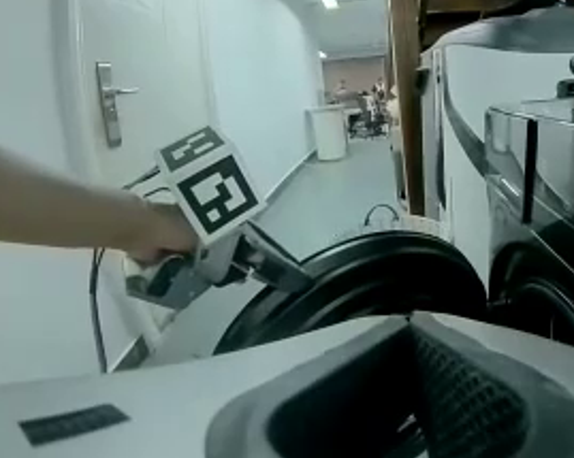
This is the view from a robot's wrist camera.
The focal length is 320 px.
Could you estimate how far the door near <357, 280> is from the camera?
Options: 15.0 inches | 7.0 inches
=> 15.0 inches
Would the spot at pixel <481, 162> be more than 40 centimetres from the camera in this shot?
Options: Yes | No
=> Yes
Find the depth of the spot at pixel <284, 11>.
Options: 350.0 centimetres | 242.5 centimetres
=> 350.0 centimetres
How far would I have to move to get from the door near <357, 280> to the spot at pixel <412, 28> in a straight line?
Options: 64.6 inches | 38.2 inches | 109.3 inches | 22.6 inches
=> 64.6 inches
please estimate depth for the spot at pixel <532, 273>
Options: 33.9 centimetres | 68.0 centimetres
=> 33.9 centimetres
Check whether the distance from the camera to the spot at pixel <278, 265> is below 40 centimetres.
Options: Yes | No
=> Yes
